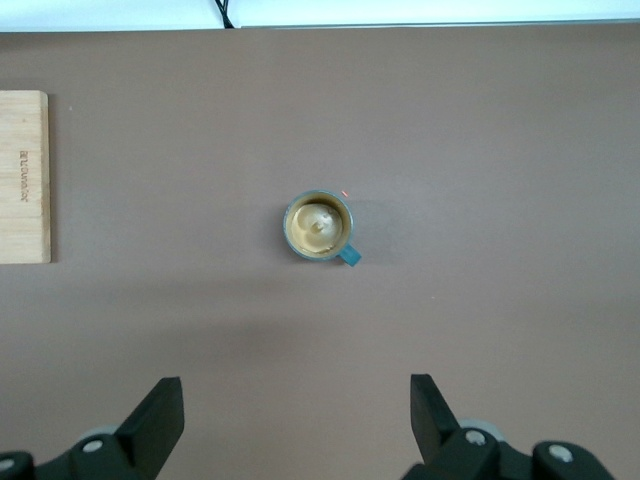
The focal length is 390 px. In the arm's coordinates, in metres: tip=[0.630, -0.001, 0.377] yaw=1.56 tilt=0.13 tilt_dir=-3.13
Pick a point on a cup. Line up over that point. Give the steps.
Cup: at (318, 220)
Spot straight below the gripper: (313, 288)
Error right in the image ≈ 0.009 m
Error up in the image ≈ 0.097 m
Image right, in the arm's axes = (cos(yaw), sin(yaw)) = (cos(1.56), sin(1.56)) = (0.011, 1.000)
Image up, in the arm's axes = (-sin(yaw), cos(yaw)) = (-1.000, 0.011)
Move = error right * image right + error up * image up = 0.009 * (0.011, 1.000) + 0.097 * (-1.000, 0.011) = (-0.097, 0.010) m
Goal = tip + move = (0.630, -0.001) + (-0.097, 0.010) = (0.533, 0.009) m
Distance to move = sqrt((-0.097)^2 + 0.010^2) = 0.098 m
Lined up before moving (within 0.02 m)? 0.098 >= 0.02, so no
